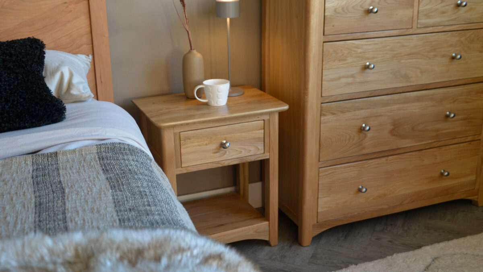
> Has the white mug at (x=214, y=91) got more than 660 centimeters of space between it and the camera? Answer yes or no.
no
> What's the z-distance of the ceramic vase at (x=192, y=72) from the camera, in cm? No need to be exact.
280 centimeters
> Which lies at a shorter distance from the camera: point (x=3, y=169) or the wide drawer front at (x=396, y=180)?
point (x=3, y=169)
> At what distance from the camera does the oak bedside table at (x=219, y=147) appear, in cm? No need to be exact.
269 centimeters
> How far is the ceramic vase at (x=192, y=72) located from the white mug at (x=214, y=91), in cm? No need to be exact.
16 centimeters
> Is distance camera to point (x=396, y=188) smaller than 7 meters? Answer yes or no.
yes
